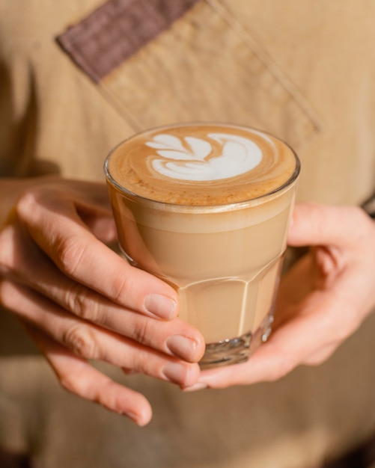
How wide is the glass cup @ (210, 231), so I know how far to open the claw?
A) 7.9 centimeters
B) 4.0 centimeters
A) 7.9 centimeters
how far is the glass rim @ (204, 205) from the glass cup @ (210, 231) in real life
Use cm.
1.3 centimeters
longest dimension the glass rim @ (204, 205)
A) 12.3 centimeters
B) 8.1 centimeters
B) 8.1 centimeters
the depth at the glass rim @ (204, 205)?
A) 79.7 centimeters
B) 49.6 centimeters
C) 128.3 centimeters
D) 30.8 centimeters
D) 30.8 centimeters
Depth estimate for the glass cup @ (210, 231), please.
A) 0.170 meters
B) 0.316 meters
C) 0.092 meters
B) 0.316 meters
